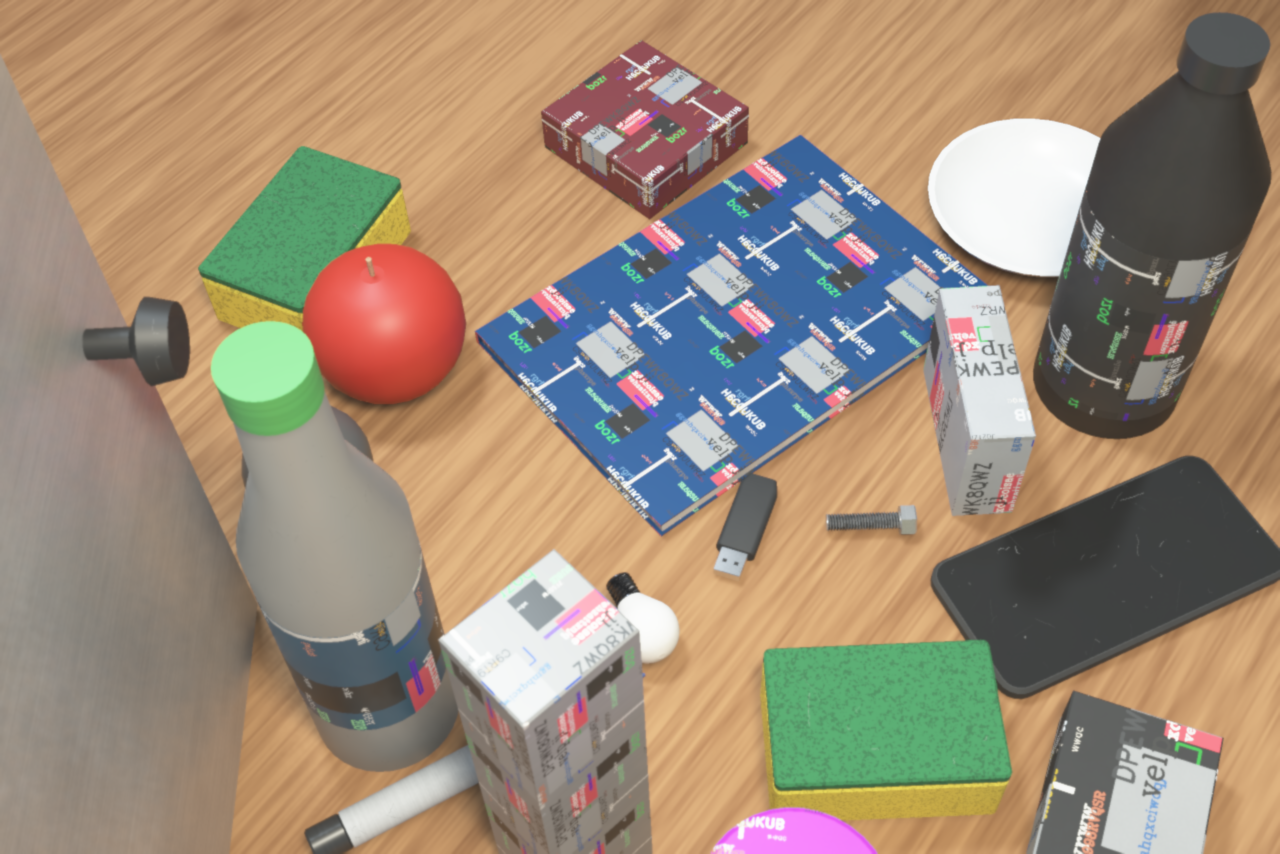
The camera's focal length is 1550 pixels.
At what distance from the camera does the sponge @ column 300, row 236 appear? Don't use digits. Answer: Seventy-five centimetres.
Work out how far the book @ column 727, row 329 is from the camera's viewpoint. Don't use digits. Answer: Seventy-four centimetres.
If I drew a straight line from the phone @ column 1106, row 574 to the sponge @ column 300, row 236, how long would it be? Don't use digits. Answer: Forty centimetres.
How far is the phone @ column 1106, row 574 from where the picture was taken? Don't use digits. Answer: Sixty-six centimetres.
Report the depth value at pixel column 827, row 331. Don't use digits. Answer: Seventy-four centimetres.
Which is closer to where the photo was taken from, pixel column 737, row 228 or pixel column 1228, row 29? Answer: Pixel column 1228, row 29.
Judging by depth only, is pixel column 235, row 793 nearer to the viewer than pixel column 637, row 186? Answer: Yes.
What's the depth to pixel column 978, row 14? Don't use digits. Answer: Eighty-eight centimetres.
